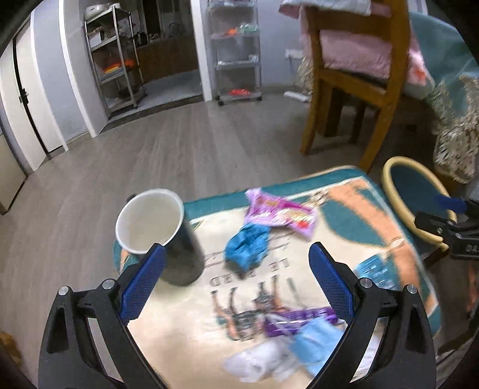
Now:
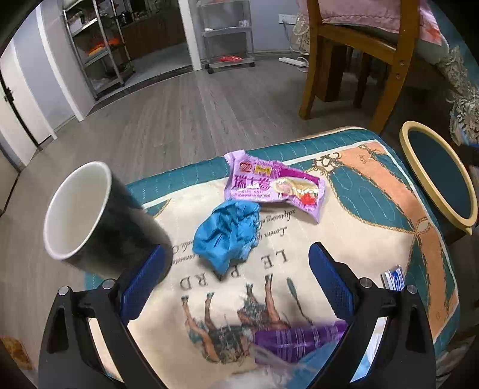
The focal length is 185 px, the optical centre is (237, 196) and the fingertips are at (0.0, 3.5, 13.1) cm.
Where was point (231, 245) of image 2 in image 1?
[252, 251]
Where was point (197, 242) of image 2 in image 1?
[228, 251]
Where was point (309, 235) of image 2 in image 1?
[303, 249]
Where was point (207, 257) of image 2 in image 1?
[235, 261]
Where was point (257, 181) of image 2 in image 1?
[268, 210]
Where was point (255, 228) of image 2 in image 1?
[266, 243]
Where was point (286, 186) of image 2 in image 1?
[288, 215]
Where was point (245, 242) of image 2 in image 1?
[259, 252]
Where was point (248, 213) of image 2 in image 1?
[262, 232]
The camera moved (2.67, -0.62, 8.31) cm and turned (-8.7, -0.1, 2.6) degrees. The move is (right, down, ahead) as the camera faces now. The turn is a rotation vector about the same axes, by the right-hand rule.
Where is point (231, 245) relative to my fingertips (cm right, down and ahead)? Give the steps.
Same point in image 1: (252, 251)
Lens distortion: small
Without the rotation = (252, 251) rotated by (8.7, 0.1, -2.6) degrees = (254, 221)
Parallax in y = 221 - 245 = -24 px
Pixels from centre = 221 - 196 = 25 px
Depth = (focal length * move down - pixels from centre * move ahead) / parallax = (185 * (-0.62) - 25 * 8.31) / (-24) = (-114.7 - 207.75) / (-24) = -322.45 / (-24) = 13.4 cm
Right of the camera = (x - centre x) * depth / focal length = (231 - 237) * 13.4 / 185 = -0.4 cm
Down from the camera = (y - centre y) * depth / focal length = (245 - 196) * 13.4 / 185 = 3.5 cm
From the fingertips = (right, down, depth) - fingertips = (-0.4, 3.5, 13.4) - (0.0, 3.5, 13.1) = (-0.4, 0.0, 0.3) cm
Between the fingers? yes
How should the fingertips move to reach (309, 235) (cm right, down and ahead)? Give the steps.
Same point in image 1: (303, 249)
Lens distortion: too large to triangulate
Depth by eye ~ 18.5 cm
Right of the camera ~ 7.7 cm
Down from the camera ~ 4.3 cm
From the fingertips = (right, down, depth) - fingertips = (7.7, 4.3, 18.5) - (0.0, 3.5, 13.1) = (7.7, 0.8, 5.4) cm
Between the fingers? no
